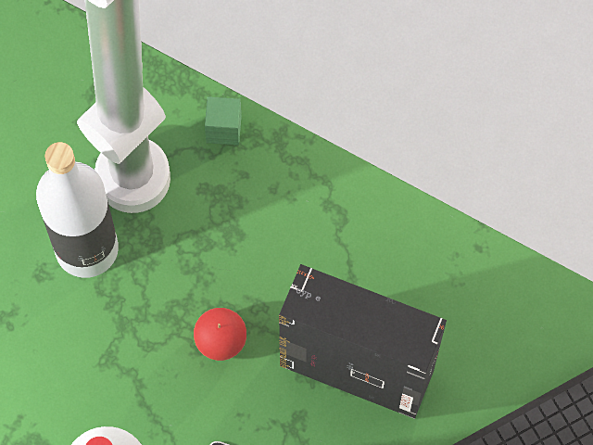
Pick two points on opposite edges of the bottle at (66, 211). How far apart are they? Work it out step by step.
Physical span ≈ 7.3 cm
Edge pixels: (44, 219), (106, 199)
Span in pixels = √((106 − 44)² + (219 − 199)²) = 65 px
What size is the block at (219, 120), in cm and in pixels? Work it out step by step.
Physical span ≈ 4.2 cm
Edge pixels: (205, 119), (240, 122)
Span in pixels = √((240 − 205)² + (122 − 119)²) = 35 px
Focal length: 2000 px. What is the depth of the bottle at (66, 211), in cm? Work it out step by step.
Depth = focal length × physical span ÷ span in pixels = 2000 × 7.3 ÷ 65 = 224.6 cm
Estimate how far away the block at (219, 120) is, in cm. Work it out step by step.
Depth = focal length × physical span ÷ span in pixels = 2000 × 4.2 ÷ 35 = 240.0 cm
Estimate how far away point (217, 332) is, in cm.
230.0
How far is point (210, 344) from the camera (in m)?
2.302
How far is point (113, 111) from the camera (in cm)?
214.5
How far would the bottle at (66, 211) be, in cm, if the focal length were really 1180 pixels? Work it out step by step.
Depth = focal length × physical span ÷ span in pixels = 1180 × 7.3 ÷ 65 = 132.5 cm
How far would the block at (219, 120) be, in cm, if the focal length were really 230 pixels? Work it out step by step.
Depth = focal length × physical span ÷ span in pixels = 230 × 4.2 ÷ 35 = 27.6 cm
